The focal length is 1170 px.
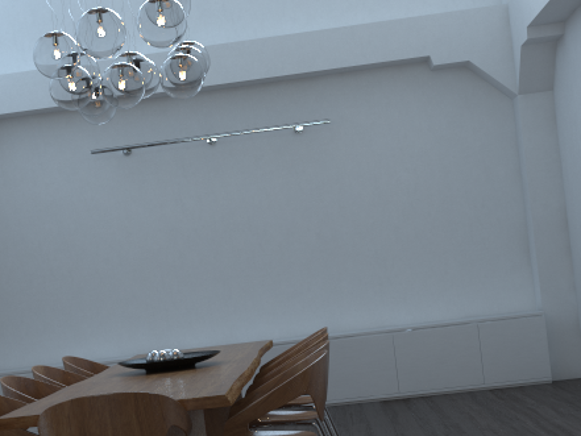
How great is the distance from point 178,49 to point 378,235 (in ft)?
15.7

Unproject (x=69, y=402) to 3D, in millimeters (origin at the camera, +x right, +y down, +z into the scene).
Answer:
(-844, 702, 4376)

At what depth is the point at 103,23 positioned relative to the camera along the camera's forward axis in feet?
18.0

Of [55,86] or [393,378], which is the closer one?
[55,86]

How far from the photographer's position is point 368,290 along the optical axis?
1085 cm

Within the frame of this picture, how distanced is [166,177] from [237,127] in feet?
2.65

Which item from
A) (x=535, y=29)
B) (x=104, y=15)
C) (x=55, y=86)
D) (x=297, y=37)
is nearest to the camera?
(x=104, y=15)

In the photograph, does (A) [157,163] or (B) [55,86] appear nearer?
(B) [55,86]

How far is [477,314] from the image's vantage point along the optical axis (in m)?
10.8

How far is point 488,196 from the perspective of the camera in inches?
428

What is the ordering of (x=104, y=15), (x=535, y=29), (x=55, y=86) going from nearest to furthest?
(x=104, y=15), (x=55, y=86), (x=535, y=29)

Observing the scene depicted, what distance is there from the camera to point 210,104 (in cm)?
1096

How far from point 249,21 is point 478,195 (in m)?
2.65

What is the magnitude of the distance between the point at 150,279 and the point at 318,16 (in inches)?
113

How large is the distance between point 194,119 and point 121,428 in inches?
268

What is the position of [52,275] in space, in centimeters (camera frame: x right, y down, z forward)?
(-226, 54, 1092)

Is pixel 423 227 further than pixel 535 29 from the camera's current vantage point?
Yes

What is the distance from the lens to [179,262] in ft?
35.7

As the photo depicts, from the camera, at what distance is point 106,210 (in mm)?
10941

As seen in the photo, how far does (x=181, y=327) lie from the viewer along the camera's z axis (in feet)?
35.7

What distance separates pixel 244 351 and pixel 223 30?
14.4 ft

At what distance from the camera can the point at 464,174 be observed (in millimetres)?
10872

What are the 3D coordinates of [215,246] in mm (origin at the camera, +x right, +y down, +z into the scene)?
(-702, 271, 10896)
